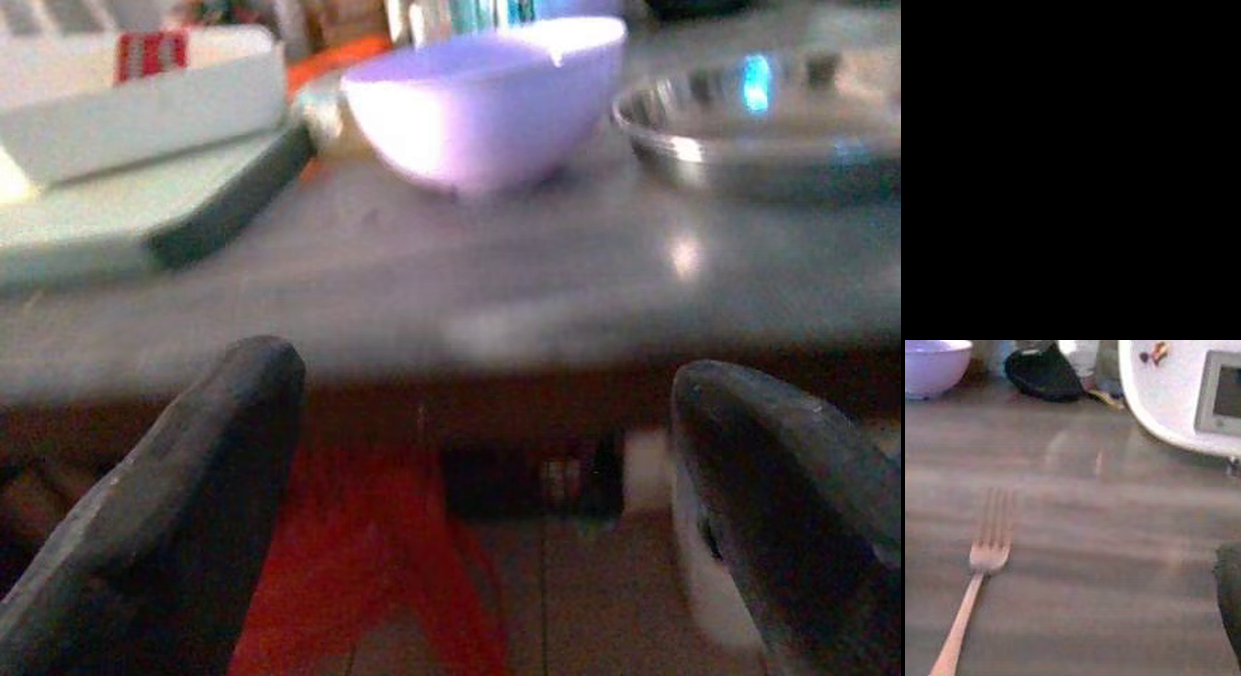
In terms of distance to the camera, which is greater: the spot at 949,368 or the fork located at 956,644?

the spot at 949,368

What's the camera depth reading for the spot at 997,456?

47.5 cm or so.

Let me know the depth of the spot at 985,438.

Close to 51.9 cm.

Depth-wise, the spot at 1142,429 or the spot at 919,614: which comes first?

It looks like the spot at 919,614 is nearer.

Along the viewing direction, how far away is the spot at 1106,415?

Looks like 63.7 cm.

